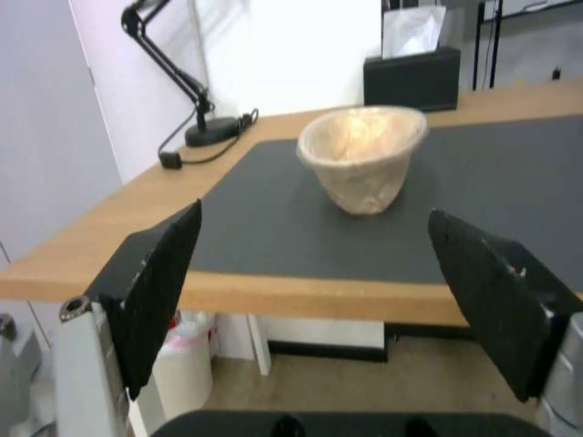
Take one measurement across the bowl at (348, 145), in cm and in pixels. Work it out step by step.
Physical span ≈ 13.5 cm
Opposite edges: (307, 126), (406, 172)
Apparent span = √((406 − 307)² + (172 − 126)²) = 109 px
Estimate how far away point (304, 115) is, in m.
0.823
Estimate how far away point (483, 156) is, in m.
0.423
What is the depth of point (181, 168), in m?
0.620
